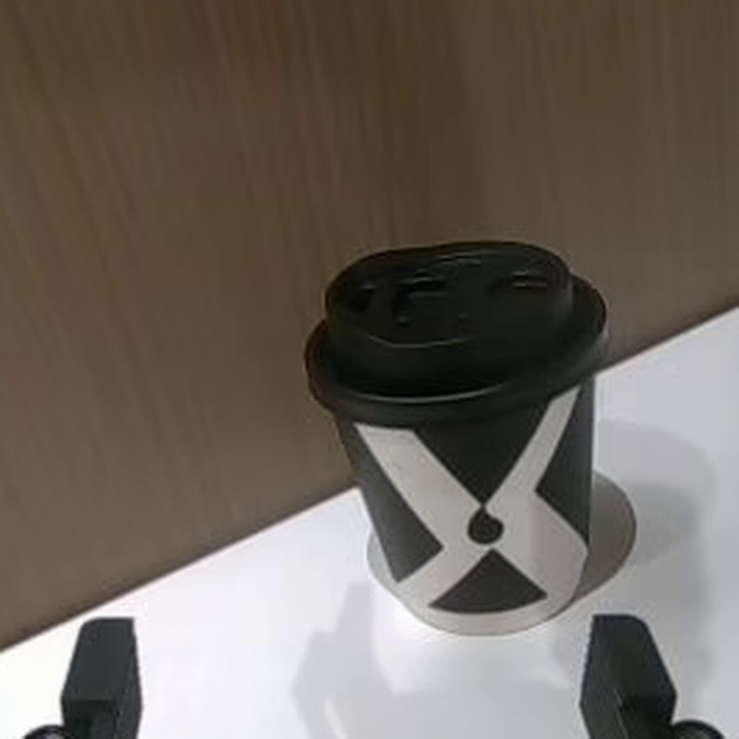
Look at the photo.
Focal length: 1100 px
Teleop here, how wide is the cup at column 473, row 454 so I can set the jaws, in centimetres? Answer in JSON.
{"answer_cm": 7.1}

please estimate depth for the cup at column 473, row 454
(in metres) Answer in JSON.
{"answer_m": 0.301}

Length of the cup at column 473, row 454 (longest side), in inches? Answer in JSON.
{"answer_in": 4.8}

